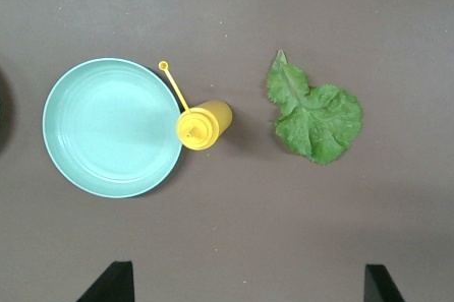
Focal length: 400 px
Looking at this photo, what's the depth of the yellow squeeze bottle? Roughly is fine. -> Around 42cm.
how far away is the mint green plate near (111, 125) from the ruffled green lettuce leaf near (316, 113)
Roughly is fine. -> Around 29cm.
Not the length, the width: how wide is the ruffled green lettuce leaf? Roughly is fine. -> Around 10cm.
